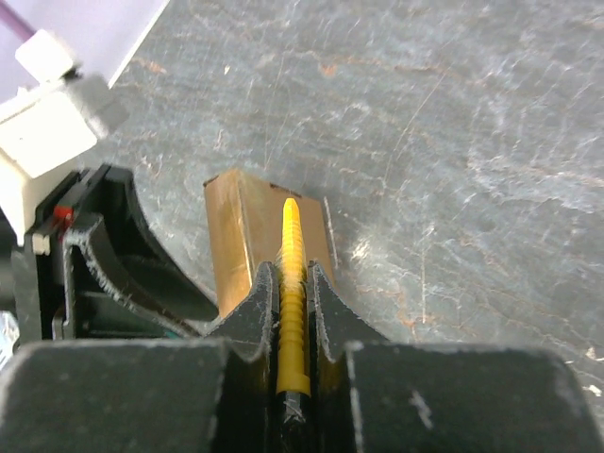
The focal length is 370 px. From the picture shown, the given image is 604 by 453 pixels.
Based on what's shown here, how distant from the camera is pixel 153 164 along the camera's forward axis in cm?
44.8

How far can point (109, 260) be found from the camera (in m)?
0.178

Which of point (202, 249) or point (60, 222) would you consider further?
point (202, 249)

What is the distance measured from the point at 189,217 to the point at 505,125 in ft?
1.069

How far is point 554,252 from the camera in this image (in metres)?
0.282

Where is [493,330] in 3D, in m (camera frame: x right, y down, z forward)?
(0.153, 0.082, 0.290)

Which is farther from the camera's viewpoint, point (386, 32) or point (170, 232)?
point (170, 232)

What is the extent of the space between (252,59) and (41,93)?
305 millimetres

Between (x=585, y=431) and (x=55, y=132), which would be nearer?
(x=585, y=431)

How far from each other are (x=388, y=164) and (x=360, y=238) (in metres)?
0.073

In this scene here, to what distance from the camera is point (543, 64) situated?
0.994 ft

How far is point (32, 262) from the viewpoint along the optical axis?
0.534 feet

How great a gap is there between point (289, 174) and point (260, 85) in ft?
0.364

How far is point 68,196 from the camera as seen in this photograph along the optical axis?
0.601 ft

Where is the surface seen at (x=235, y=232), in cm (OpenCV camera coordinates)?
(-4.1, 0.3, 23.4)

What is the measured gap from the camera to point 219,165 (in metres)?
0.411

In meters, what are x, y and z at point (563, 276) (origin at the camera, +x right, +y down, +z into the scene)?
(0.200, 0.037, 0.277)

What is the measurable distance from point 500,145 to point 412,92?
92mm

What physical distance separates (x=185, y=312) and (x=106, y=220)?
0.084 metres

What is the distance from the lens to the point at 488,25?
32.4 centimetres

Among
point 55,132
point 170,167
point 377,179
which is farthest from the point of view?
point 170,167

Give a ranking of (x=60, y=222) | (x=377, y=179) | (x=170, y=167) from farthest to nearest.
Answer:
(x=170, y=167) > (x=377, y=179) > (x=60, y=222)

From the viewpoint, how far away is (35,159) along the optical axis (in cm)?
15.5
